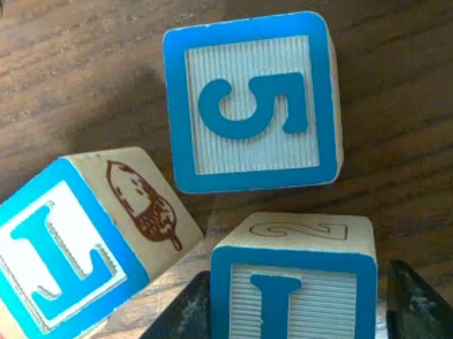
Before I do anything, I need to know how wide the cube at <251, 67> is. In cm, please.
3.0 centimeters

Looking at this photo, what's the depth of the cube at <251, 67> in cm?
7.6 centimeters

